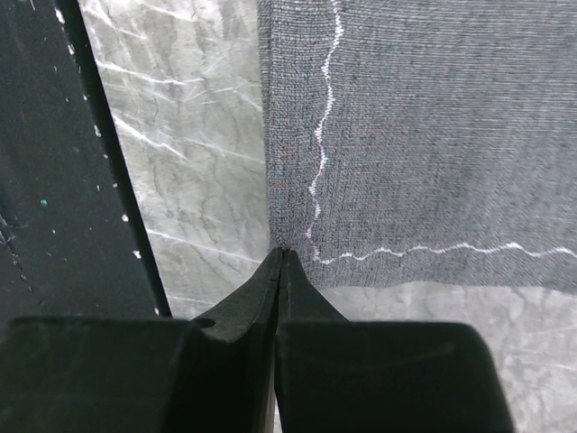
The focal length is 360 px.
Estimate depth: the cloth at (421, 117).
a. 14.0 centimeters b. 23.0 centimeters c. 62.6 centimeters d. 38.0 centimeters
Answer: a
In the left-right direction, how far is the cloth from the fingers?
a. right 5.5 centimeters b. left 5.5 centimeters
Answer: a
